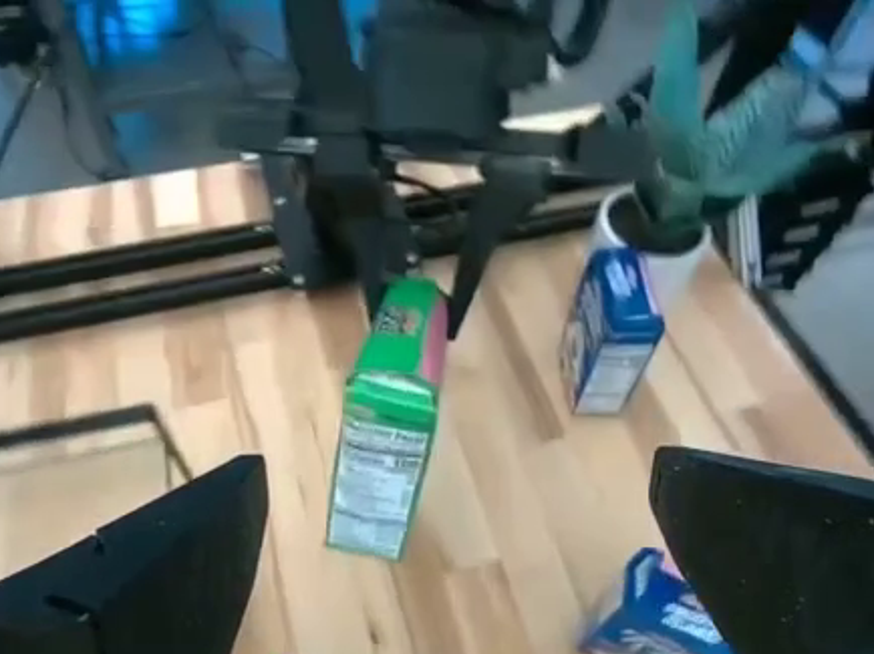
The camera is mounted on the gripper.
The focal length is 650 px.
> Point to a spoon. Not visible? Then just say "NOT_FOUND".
NOT_FOUND
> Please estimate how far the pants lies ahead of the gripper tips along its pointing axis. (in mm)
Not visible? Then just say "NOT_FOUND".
NOT_FOUND
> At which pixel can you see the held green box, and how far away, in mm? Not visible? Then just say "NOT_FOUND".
(x=391, y=425), 265 millimetres
